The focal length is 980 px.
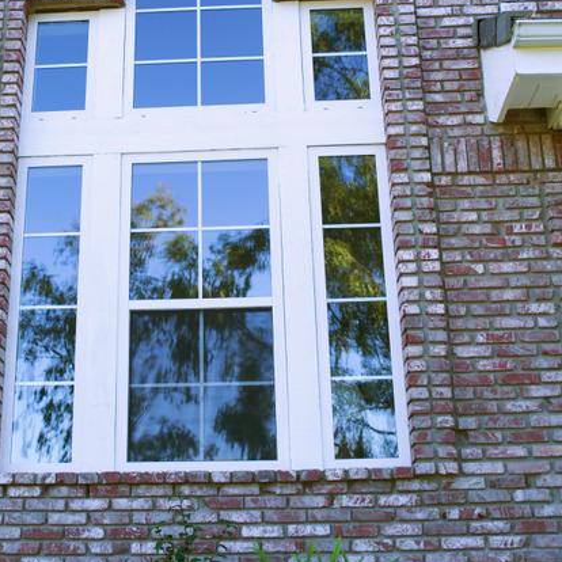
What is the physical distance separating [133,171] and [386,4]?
72.4 inches

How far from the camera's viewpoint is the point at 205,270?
5579mm

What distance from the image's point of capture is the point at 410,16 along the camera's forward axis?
5.83 meters

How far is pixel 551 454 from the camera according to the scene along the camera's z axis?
5170 mm

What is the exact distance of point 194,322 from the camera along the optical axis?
5509 millimetres

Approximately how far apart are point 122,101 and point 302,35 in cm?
119

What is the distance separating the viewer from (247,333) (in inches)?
216

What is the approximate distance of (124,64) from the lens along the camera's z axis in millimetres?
5939

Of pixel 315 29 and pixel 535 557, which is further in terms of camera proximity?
pixel 315 29

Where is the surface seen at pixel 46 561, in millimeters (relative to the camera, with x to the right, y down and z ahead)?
(-1179, 1403, 4986)

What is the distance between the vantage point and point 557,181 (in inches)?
220

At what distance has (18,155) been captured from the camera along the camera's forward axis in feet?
18.8

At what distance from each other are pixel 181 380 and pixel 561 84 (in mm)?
2590

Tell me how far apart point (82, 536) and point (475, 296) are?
241cm

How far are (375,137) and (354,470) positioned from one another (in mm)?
1941

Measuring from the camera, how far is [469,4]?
231 inches

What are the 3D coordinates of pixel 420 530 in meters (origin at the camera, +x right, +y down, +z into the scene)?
(0.68, 1.22, 5.05)

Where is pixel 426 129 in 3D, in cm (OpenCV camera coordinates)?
(84, -87, 564)

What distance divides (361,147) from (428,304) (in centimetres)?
107
